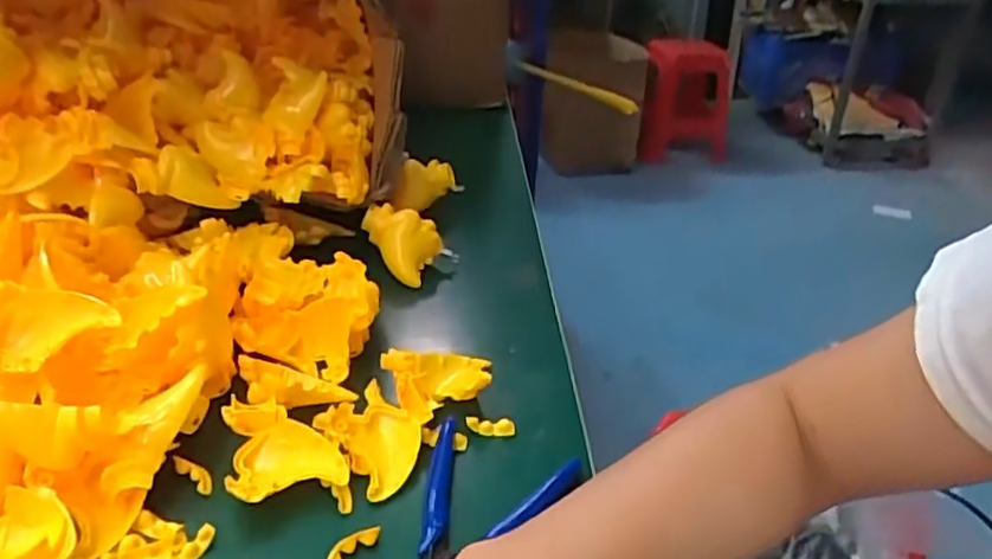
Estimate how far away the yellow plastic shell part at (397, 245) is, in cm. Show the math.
Edge pixels: (362, 219), (433, 261)
True span ≈ 6.8 cm
Span in pixels = sqrt((433 - 362)^2 + (261 - 219)^2) = 82 px
Focal length ≈ 710 px
Distance = focal length * true span / span in pixels = 710 * 6.8 / 82 = 58.9 cm
